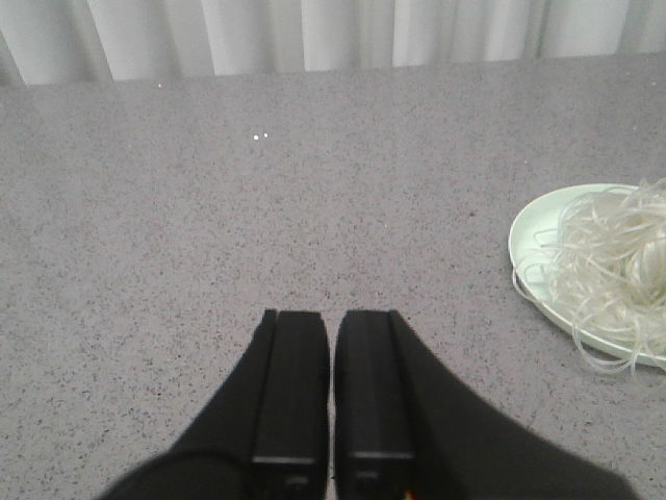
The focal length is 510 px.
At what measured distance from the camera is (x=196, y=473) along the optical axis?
64mm

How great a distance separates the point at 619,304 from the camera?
0.333m

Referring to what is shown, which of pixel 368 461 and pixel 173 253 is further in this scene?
pixel 173 253

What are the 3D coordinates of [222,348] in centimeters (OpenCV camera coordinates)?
(-8.1, 8.8, 37.1)

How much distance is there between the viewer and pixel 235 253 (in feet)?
1.475

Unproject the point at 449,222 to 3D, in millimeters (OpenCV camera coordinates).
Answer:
(103, -4, 458)

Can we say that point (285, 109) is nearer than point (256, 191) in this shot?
No

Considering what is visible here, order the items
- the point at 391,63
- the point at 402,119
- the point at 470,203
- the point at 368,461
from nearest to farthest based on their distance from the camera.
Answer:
the point at 368,461 < the point at 470,203 < the point at 402,119 < the point at 391,63

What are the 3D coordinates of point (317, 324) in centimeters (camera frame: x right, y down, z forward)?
(-0.3, 2.1, 10.9)

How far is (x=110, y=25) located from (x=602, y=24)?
66.8 cm

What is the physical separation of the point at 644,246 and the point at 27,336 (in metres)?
0.443

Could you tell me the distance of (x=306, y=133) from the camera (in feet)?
1.981

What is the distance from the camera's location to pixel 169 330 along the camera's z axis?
38.8cm

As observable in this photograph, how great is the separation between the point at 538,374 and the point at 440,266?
113mm

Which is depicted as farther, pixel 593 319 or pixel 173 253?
pixel 173 253

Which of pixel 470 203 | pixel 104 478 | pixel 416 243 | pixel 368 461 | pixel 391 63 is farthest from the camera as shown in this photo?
pixel 391 63

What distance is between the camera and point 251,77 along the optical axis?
2.441ft

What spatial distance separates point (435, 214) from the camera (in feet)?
1.536

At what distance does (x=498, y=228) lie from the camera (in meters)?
0.446

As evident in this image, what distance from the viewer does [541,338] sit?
14.05 inches

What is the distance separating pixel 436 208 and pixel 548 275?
12.8 cm

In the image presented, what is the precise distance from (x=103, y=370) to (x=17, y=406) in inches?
2.25

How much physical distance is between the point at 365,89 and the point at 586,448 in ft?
1.674
